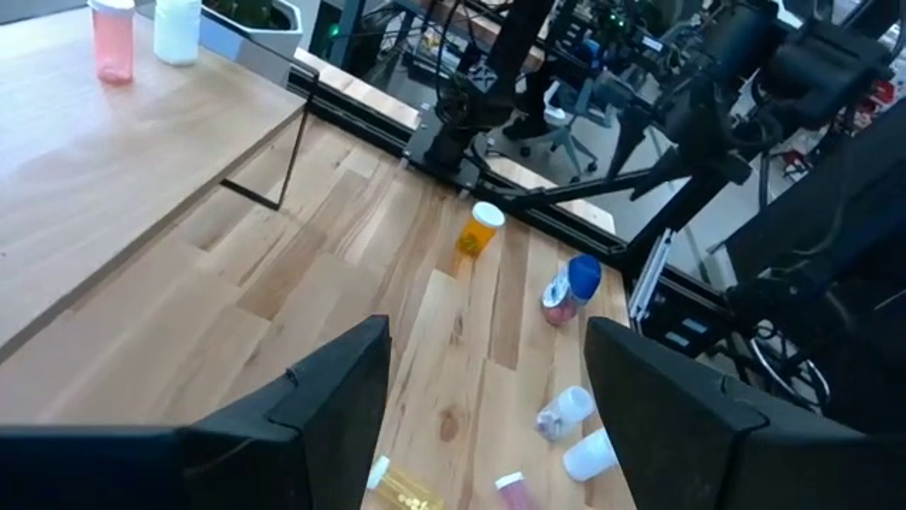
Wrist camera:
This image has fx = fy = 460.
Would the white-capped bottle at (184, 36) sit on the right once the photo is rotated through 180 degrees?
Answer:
Yes.
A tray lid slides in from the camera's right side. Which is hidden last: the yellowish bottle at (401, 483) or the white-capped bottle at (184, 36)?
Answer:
The white-capped bottle.
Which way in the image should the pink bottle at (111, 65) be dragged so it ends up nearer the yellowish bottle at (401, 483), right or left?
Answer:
Right.
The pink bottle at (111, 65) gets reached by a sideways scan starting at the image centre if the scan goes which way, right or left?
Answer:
Left.
